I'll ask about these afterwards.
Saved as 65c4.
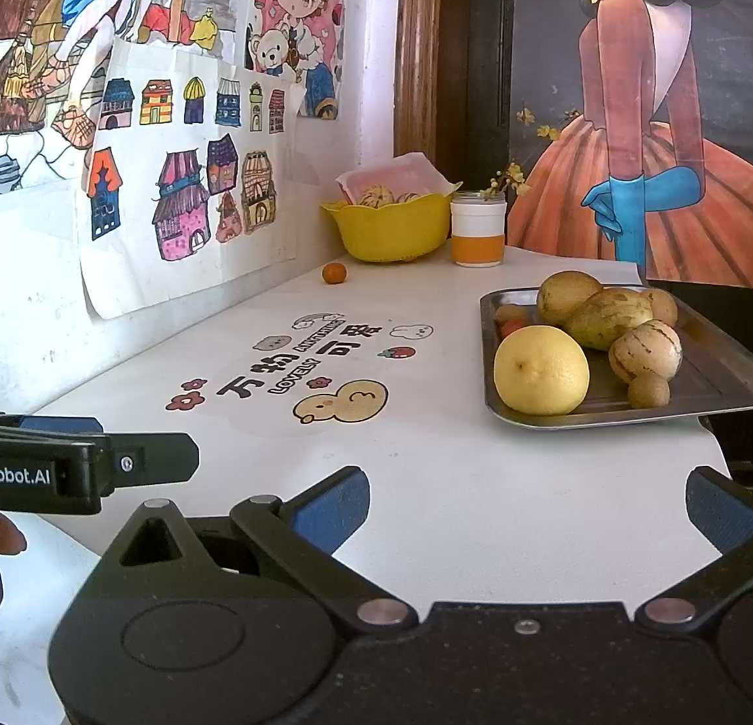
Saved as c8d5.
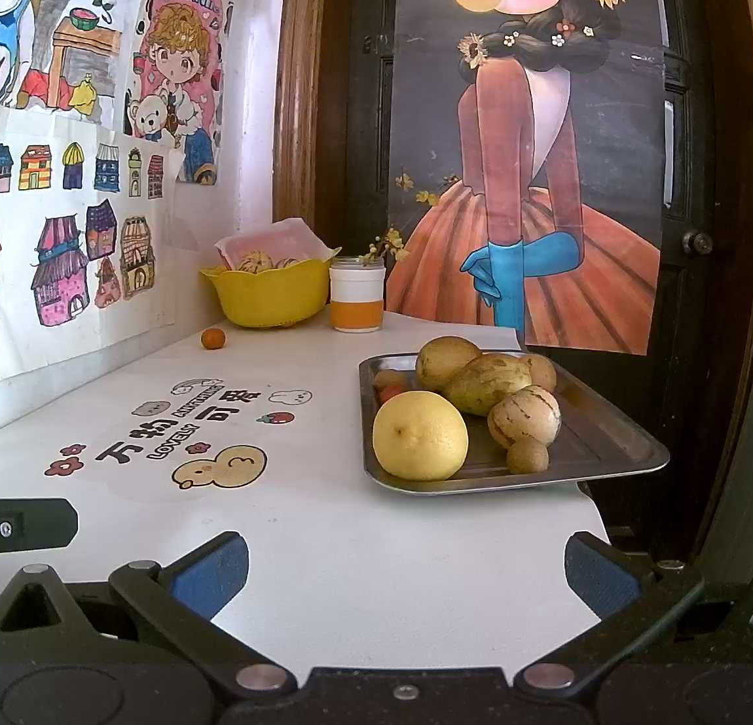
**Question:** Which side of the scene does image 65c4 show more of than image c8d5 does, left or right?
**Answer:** left

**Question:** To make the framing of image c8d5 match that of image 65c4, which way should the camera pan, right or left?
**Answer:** left

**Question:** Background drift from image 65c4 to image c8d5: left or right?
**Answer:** left

